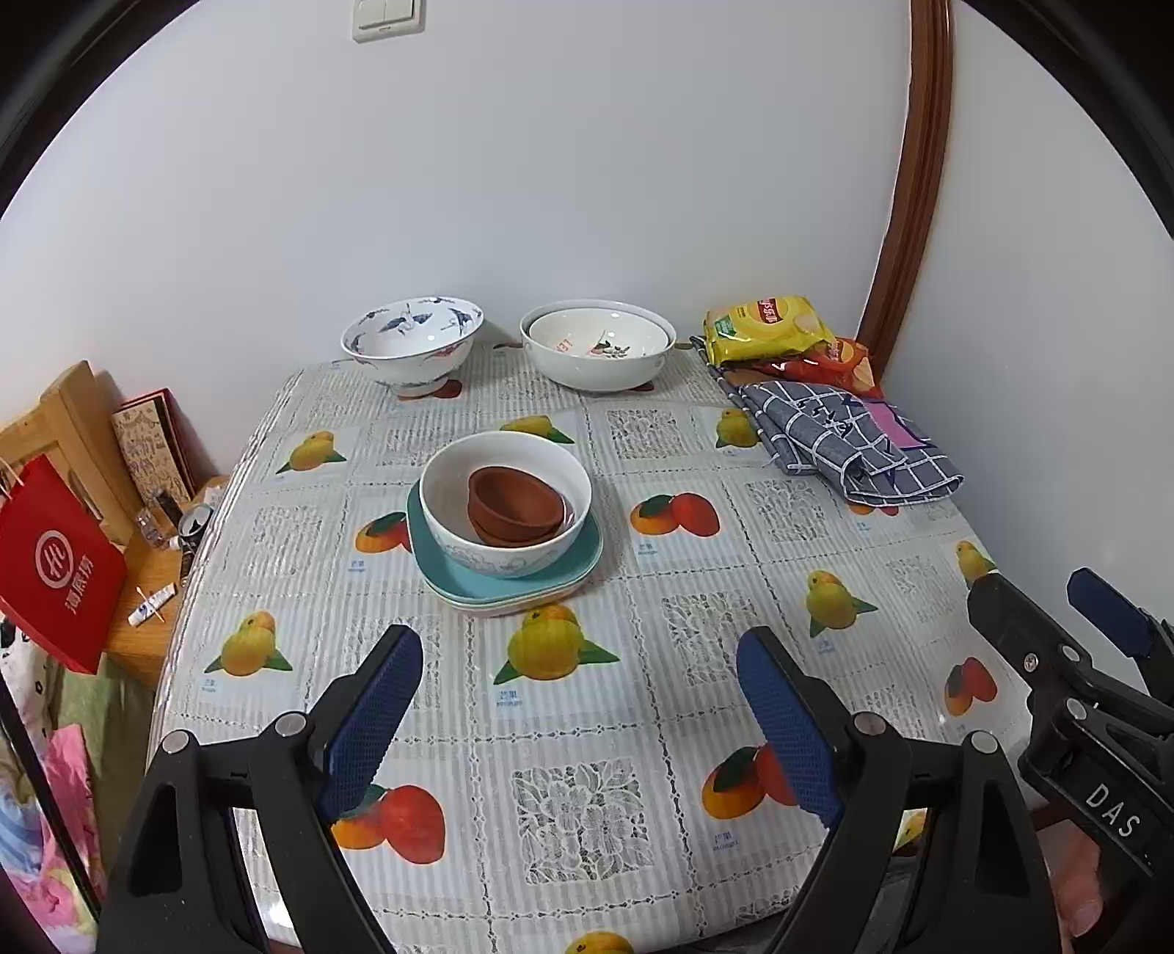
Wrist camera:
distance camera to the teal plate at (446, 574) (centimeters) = 31.8
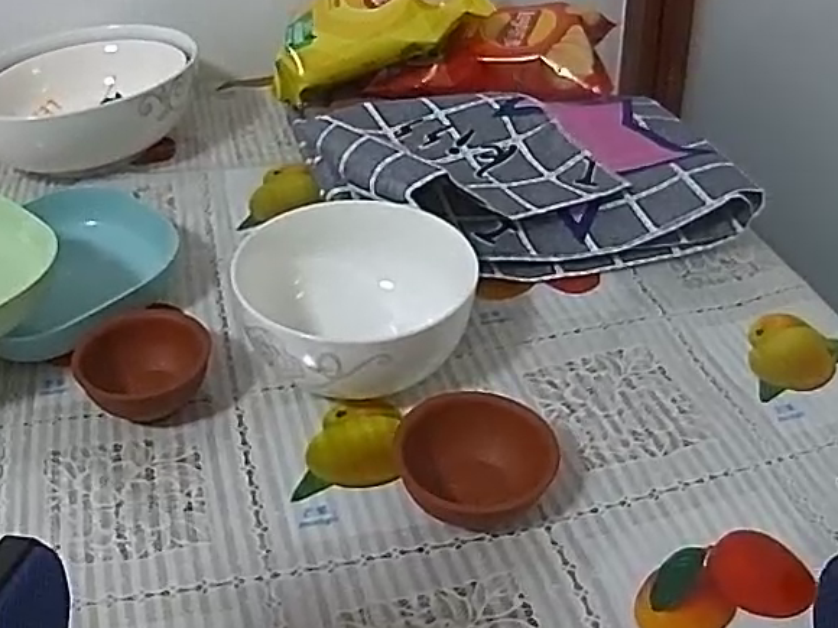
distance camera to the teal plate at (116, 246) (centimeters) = 53.6
